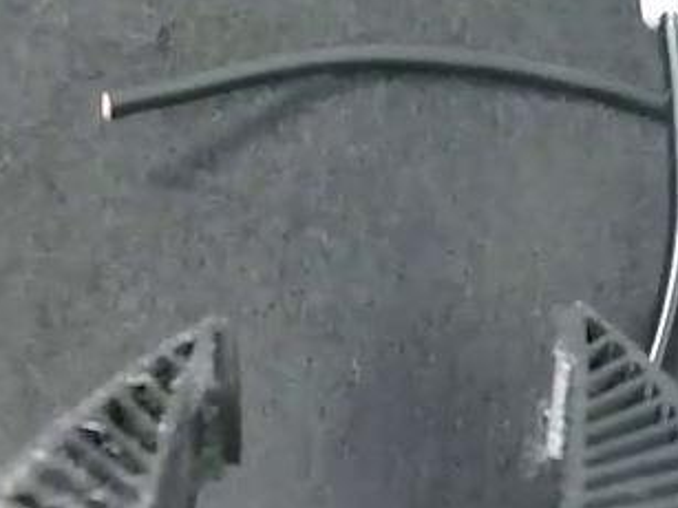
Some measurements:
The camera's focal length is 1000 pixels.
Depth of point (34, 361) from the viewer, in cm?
17.2 centimetres.
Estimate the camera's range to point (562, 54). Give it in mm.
195 millimetres.
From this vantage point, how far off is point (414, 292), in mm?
180 millimetres.
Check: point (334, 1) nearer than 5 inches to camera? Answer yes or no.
No.
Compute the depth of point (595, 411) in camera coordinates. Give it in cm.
11.5 centimetres.
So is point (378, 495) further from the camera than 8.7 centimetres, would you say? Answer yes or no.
Yes.
